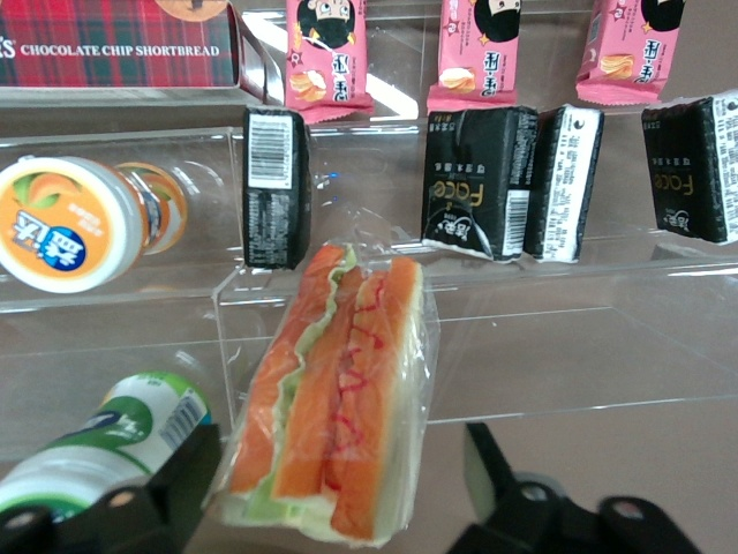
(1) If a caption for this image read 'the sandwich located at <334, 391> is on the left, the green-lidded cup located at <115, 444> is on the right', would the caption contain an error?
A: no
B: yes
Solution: B: yes
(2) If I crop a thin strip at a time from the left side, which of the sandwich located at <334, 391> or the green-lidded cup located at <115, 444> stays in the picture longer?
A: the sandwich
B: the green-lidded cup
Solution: A: the sandwich
